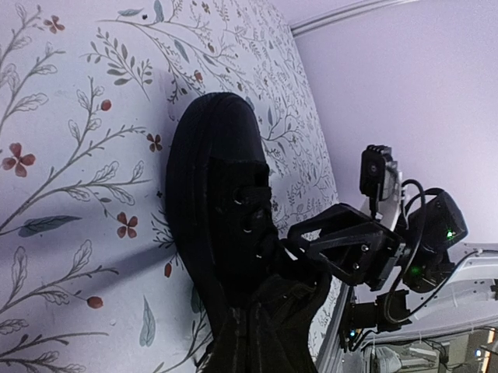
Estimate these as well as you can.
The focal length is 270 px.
### Is the gripper more to the left than the floral cloth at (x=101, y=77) is? Reply YES or NO.
NO

### How far ahead of the fingertips, along the gripper's axis, is the floral cloth?
7.4 cm

### From the end effector's own viewpoint, up or down to point at the floral cloth?
Up

